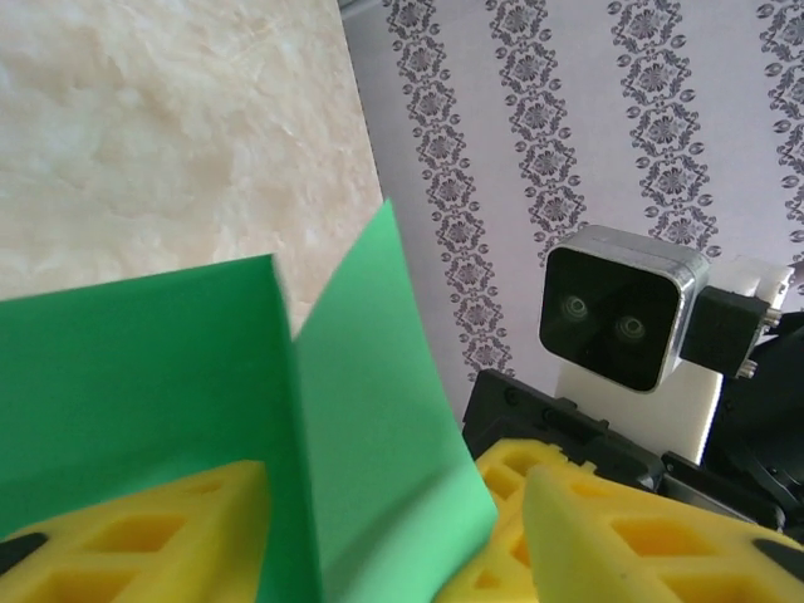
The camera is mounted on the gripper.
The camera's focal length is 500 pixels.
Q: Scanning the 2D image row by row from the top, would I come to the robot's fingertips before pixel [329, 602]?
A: yes
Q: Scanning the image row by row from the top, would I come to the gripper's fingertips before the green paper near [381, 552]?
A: yes
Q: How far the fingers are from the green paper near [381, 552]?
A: 1.3 cm
